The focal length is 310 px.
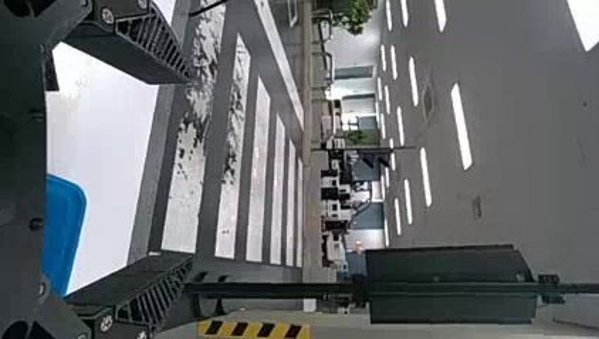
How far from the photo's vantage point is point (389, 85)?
9257mm

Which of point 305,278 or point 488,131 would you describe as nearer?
point 488,131

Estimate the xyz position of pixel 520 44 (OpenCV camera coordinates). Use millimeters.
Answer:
(2098, -1189, 2864)

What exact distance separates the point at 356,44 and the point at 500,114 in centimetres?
674.0

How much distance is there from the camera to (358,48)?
30.487 feet

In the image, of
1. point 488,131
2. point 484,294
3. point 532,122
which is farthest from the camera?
point 488,131

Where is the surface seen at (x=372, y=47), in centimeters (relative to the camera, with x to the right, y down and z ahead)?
(220.6, -368.9, 922.0)

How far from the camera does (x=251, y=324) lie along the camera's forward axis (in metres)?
2.14

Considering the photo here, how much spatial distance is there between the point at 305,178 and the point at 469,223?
3.76 metres

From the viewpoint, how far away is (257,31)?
3973 millimetres

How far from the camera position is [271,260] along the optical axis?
13.621 ft

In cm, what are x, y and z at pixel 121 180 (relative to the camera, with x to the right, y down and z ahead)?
(-29.2, 1.9, 50.7)

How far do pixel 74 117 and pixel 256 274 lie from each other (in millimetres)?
3341

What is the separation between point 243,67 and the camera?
3376 millimetres

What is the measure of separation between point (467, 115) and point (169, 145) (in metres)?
3.91

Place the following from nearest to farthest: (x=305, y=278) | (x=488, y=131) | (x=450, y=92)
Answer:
1. (x=488, y=131)
2. (x=450, y=92)
3. (x=305, y=278)

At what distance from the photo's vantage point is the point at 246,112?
11.207 ft

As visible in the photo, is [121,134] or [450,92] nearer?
[121,134]

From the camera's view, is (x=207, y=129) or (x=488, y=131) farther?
(x=488, y=131)

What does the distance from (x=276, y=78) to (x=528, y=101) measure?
3.34 metres

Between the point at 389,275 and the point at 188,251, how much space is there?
137.1 centimetres

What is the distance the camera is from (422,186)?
7004mm

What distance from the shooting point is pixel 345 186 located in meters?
10.66
